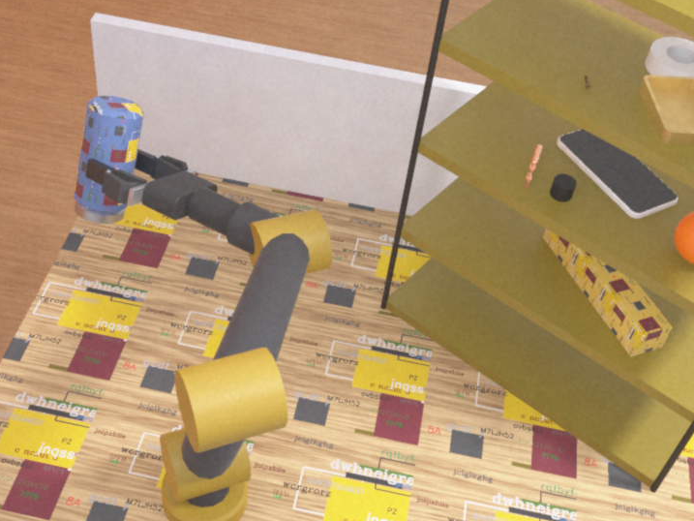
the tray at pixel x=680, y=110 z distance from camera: 982mm
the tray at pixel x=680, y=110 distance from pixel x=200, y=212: 551mm
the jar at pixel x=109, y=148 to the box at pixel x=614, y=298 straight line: 632mm
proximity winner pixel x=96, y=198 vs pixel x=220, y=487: pixel x=220, y=487
